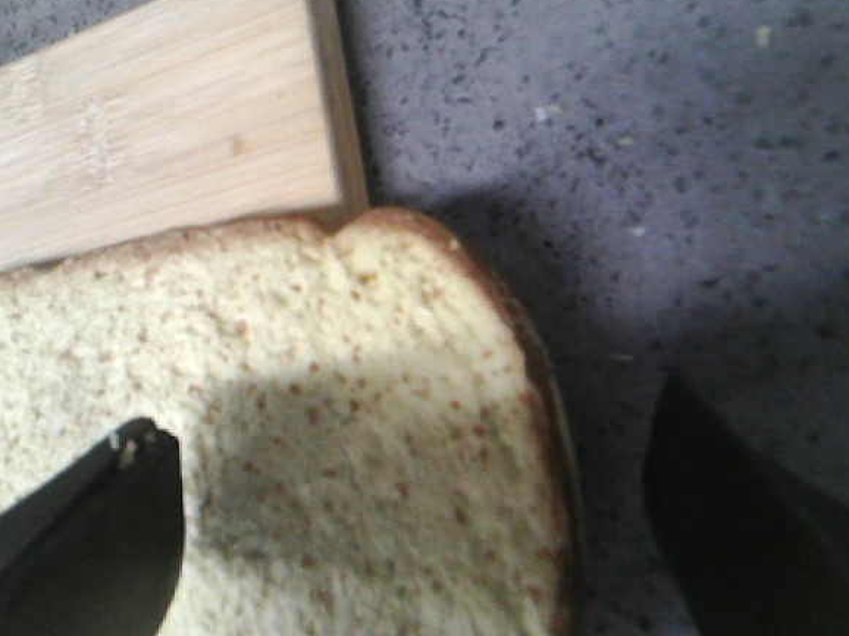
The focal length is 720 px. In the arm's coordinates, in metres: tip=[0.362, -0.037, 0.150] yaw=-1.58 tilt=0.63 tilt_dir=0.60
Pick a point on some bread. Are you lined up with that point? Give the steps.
Bread: at (350, 382)
Where the gripper would land if lowered vertically: (421, 462)
Error right in the image ≈ -0.013 m
Error up in the image ≈ 0.014 m
Image right, in the arm's axes = (cos(yaw), sin(yaw)) = (cos(-1.58), sin(-1.58)) = (-0.009, -1.000)
Image up, in the arm's axes = (-sin(yaw), cos(yaw)) = (1.000, -0.009)
Move = error right × image right + error up × image up = -0.013 × (-0.009, -1.000) + 0.014 × (1.000, -0.009) = (0.014, 0.013) m
New position = tip + move = (0.362, -0.037) + (0.014, 0.013) = (0.376, -0.024) m
Distance to move = √(0.014² + 0.013²) = 0.019 m
Lined up (within 0.02 m)? 0.019 < 0.02, so yes
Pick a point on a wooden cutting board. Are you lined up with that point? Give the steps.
Wooden cutting board: at (200, 107)
Where the gripper would land if lowered vertically: (421, 462)
Error right in the image ≈ -0.059 m
Error up in the image ≈ 0.076 m
Image right, in the arm's axes = (cos(yaw), sin(yaw)) = (cos(-1.58), sin(-1.58)) = (-0.009, -1.000)
Image up, in the arm's axes = (-sin(yaw), cos(yaw)) = (1.000, -0.009)
Move = error right × image right + error up × image up = -0.059 × (-0.009, -1.000) + 0.076 × (1.000, -0.009) = (0.077, 0.058) m
New position = tip + move = (0.362, -0.037) + (0.077, 0.058) = (0.439, 0.021) m
Distance to move = √(0.077² + 0.058²) = 0.096 m
Lined up (within 0.02 m)? 0.096 ≥ 0.02, so no
